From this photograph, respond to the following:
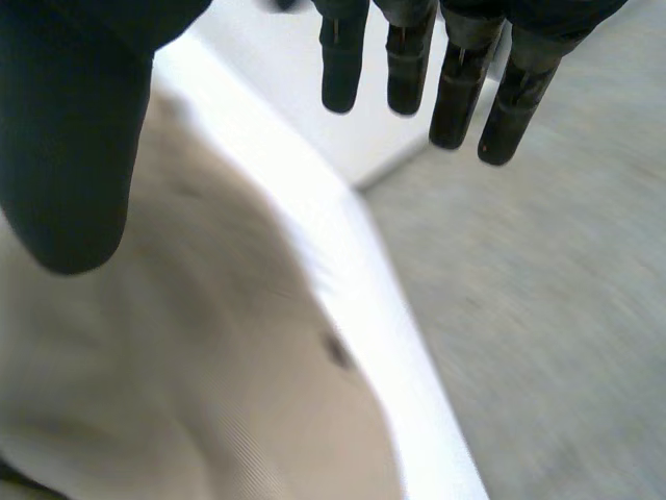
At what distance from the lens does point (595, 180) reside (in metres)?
0.617

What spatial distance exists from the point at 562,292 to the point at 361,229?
337mm

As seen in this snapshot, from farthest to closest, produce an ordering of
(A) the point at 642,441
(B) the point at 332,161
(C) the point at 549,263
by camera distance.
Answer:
(B) the point at 332,161, (C) the point at 549,263, (A) the point at 642,441

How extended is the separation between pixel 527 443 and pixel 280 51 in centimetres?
66.0

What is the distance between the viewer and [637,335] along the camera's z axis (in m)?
0.503

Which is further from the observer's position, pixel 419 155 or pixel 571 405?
pixel 419 155

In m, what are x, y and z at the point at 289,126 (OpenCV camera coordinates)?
(-0.070, -0.214, 0.730)

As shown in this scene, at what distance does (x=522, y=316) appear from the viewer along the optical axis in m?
0.593

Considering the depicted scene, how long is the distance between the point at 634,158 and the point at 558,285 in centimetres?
22.3

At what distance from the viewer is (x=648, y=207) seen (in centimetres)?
55.8

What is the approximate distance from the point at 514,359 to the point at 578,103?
45.2cm

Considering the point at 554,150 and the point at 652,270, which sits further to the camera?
the point at 554,150

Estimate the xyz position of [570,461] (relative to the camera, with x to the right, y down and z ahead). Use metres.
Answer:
(0.289, 0.258, 0.487)

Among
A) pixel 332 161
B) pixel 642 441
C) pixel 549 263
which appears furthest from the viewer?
pixel 332 161

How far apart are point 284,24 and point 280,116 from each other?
146 mm

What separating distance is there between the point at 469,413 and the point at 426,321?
0.513ft

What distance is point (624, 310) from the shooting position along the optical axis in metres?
0.522

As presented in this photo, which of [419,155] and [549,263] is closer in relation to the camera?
[549,263]

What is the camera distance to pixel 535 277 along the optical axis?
1.991 ft

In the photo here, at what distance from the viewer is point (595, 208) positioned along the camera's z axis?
0.599m

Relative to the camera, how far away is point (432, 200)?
786 millimetres

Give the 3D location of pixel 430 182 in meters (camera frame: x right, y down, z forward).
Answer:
(0.199, -0.126, 0.808)

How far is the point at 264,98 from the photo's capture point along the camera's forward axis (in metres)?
0.680
